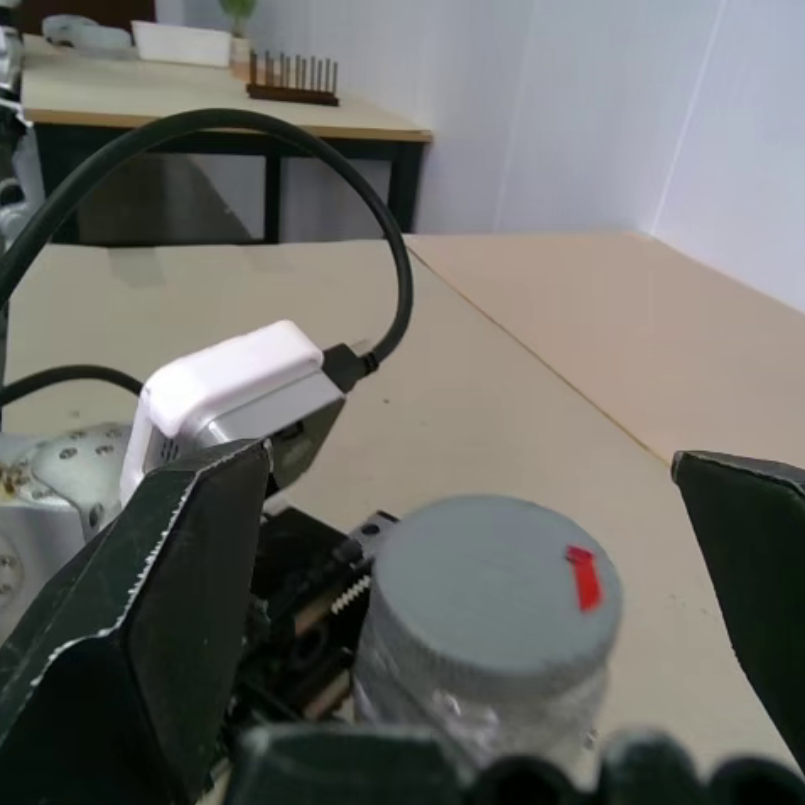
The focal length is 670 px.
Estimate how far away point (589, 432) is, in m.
0.477
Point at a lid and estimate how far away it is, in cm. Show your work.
Pixel: (490, 594)
Endpoints: (372, 582), (620, 616)
Size in the image = √((620 - 372)² + (616 - 582)²) = 250 px
Real size ≈ 4.7 cm
Depth = focal length · real size / size in the image = 670 · 4.7 / 250 = 12.6 cm
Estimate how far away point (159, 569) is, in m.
0.064
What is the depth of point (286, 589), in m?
0.184
